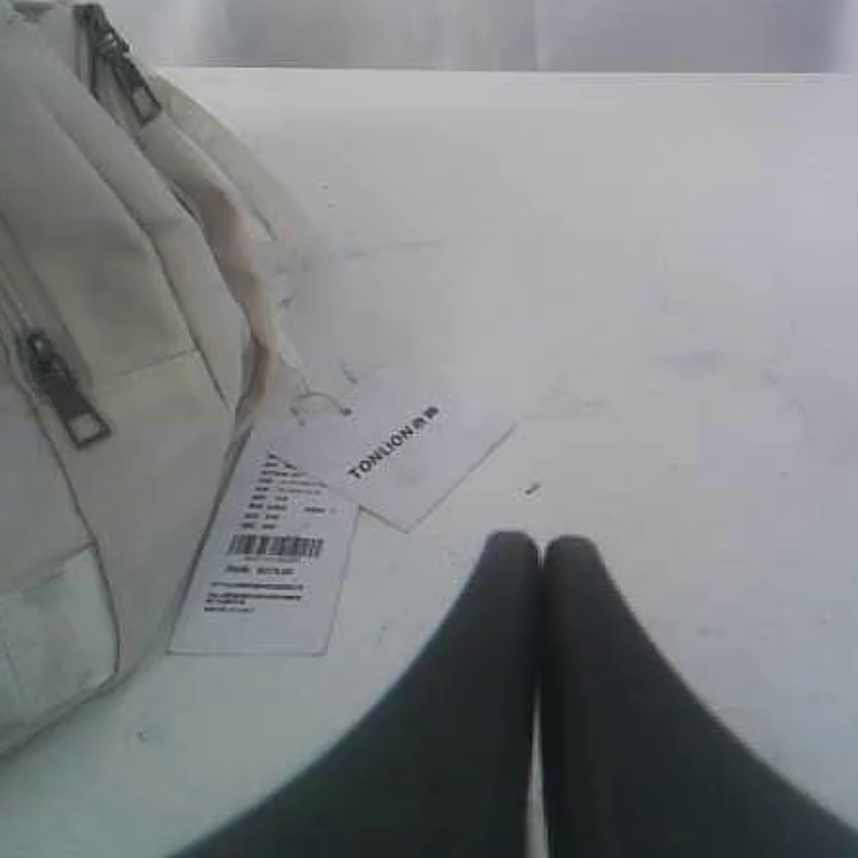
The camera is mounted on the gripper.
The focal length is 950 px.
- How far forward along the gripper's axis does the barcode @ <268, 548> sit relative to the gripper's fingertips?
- 18.7 centimetres.
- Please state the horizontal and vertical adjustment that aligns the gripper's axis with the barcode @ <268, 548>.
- 9.2 centimetres to the left, 10.7 centimetres down.
